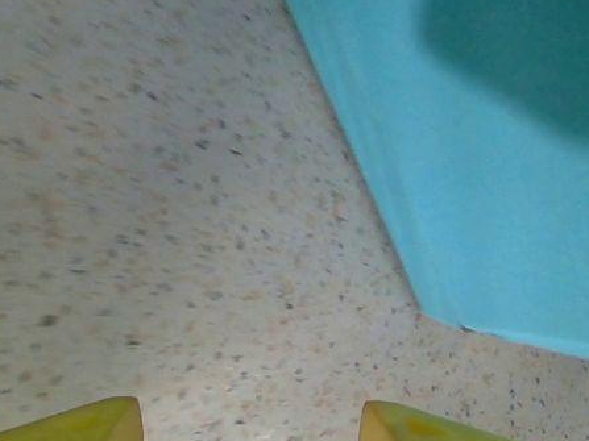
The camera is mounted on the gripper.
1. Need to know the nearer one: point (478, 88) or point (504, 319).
point (478, 88)
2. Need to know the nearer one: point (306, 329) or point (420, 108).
point (420, 108)
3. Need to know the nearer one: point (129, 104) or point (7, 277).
point (7, 277)
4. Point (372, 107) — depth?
16.6 cm
